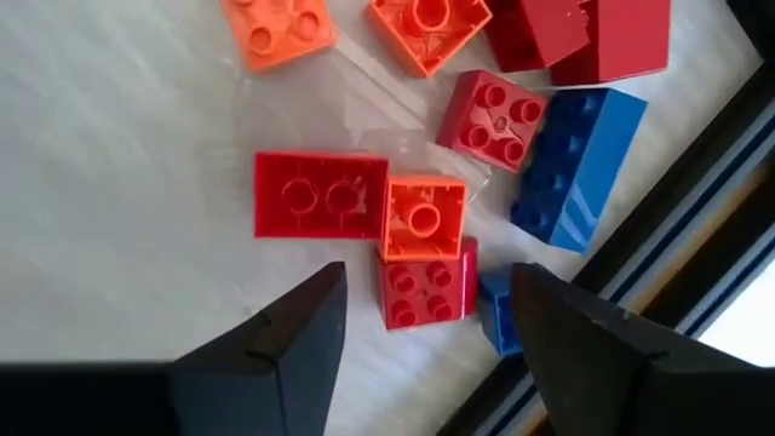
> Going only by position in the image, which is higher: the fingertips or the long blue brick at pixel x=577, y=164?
the long blue brick at pixel x=577, y=164
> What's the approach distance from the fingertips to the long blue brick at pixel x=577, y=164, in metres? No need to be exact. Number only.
0.05
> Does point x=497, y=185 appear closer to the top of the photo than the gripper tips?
yes
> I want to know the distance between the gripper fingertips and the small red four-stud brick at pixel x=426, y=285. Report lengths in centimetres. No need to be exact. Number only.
6
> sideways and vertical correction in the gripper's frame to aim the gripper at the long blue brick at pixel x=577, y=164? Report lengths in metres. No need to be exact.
right: 0.06, up: 0.02
